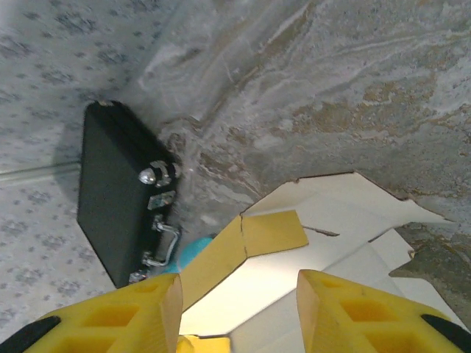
Compute the lateral displacement of the paper box at (329, 223) from the center of the fingertips. Best guess: 0.057m right.
Could you estimate how far the paper box at (329, 223) is from the camera? 0.179m from the camera.
